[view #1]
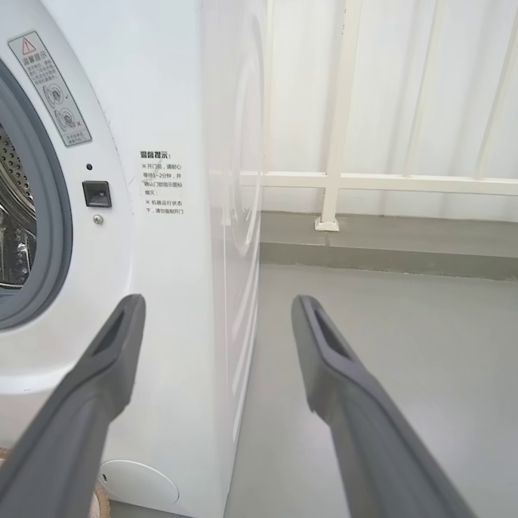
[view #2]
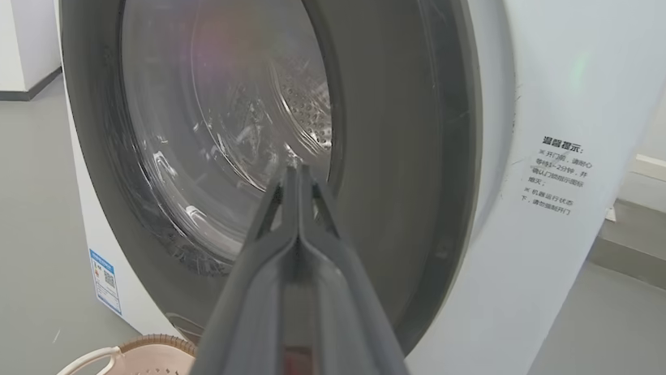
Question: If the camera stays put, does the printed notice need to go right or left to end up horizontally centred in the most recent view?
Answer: Left.

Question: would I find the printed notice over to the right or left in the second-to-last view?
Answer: Left.

